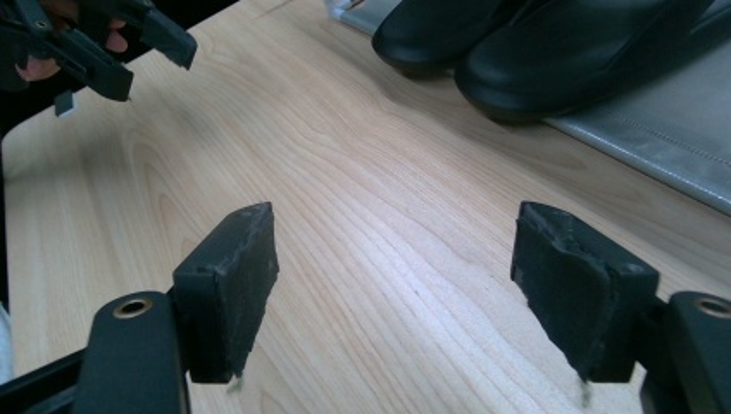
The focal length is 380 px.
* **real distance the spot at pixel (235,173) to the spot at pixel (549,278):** 26cm.
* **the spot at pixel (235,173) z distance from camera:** 29cm.
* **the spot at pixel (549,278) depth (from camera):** 8cm.
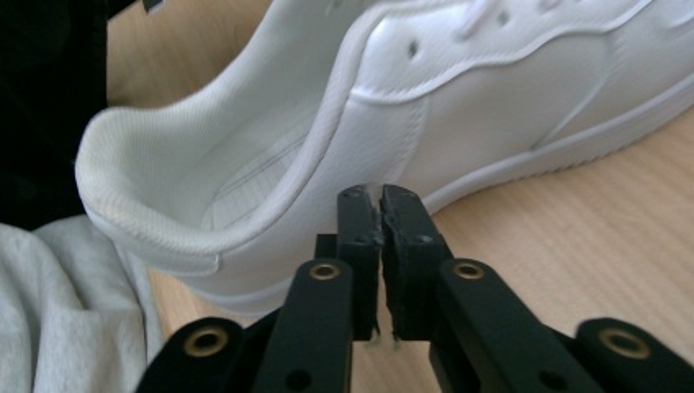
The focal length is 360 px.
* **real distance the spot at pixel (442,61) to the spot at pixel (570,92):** 5cm.
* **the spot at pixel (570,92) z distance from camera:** 12cm.
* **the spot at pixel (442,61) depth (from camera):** 9cm.
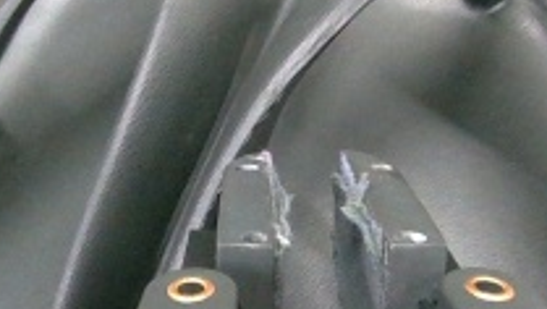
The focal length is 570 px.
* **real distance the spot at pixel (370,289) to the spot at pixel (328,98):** 9cm.
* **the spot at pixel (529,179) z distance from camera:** 13cm.
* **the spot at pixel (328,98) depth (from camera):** 17cm.
